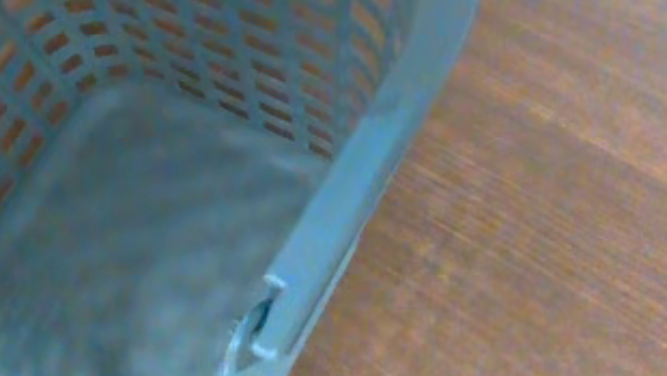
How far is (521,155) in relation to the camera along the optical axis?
506 mm

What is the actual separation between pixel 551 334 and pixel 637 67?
207 millimetres

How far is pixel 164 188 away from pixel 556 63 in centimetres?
30.0

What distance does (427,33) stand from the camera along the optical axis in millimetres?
220

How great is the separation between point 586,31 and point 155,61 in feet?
1.043

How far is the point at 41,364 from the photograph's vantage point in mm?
448

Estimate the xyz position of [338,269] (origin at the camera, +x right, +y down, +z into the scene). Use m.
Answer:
(0.001, 0.024, 0.209)

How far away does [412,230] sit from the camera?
49.3 centimetres

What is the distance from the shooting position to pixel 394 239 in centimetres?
49.2

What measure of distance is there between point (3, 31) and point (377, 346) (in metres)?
0.314

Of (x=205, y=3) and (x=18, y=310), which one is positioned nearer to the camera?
(x=205, y=3)

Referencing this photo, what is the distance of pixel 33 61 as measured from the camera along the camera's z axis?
45.2 cm

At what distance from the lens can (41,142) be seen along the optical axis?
1.619ft

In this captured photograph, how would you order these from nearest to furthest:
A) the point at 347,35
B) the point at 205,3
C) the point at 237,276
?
the point at 347,35, the point at 205,3, the point at 237,276

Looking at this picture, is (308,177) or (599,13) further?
(599,13)

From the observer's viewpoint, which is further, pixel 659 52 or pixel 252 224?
pixel 659 52

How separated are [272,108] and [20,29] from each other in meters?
0.169

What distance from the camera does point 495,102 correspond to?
0.523 meters

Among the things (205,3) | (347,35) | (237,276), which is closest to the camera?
(347,35)

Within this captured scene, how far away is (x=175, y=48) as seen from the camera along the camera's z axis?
447 millimetres

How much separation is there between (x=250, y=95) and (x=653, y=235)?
0.917 ft

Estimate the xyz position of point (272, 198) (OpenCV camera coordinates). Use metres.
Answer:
(-0.043, 0.007, 0.475)

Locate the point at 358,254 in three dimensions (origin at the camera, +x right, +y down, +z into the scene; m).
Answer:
(0.016, 0.046, 0.490)
